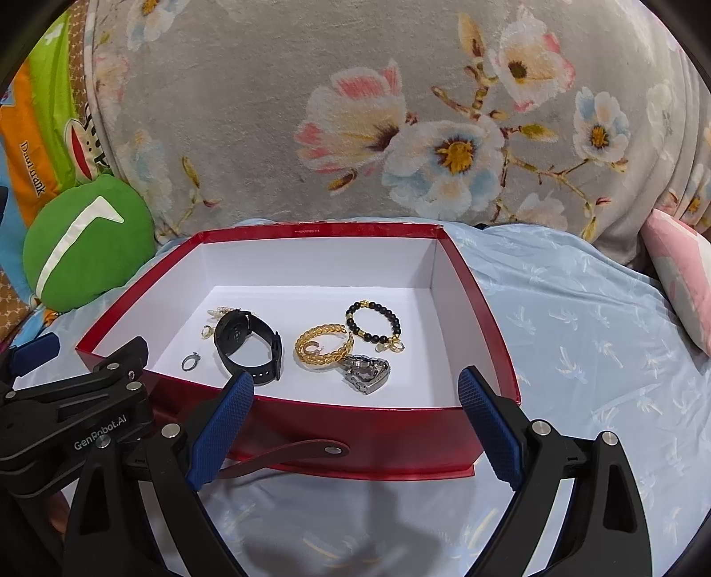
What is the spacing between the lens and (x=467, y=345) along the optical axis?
20.6 centimetres

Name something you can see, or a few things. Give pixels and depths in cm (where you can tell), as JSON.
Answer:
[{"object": "green round cushion", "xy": [87, 240]}, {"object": "gold chain bracelet", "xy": [325, 344]}, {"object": "red box", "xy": [382, 440], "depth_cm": 13.2}, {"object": "silver ring", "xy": [191, 362]}, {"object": "pink pillow", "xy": [680, 271]}, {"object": "black watch", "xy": [249, 346], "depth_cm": 27.1}]

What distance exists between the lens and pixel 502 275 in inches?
14.09

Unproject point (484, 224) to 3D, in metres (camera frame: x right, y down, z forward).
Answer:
(0.249, -0.145, 0.486)

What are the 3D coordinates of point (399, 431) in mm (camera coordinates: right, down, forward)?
(21, 66, 125)

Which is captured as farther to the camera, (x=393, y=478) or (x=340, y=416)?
(x=393, y=478)

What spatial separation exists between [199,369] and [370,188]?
1.255 ft

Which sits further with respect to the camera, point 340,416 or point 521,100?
point 521,100

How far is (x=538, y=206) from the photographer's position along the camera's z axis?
16.87 inches

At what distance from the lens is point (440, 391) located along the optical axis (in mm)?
225

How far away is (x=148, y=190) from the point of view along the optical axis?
43.7 cm

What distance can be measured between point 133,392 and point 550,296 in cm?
45.7

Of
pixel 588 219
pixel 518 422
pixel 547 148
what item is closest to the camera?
pixel 518 422

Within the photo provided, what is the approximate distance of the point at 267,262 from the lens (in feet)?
1.148

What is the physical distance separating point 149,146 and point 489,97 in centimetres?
61.6

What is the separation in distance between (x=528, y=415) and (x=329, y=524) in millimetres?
185

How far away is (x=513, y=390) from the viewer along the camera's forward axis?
0.388 feet

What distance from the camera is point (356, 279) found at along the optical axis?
0.355 metres
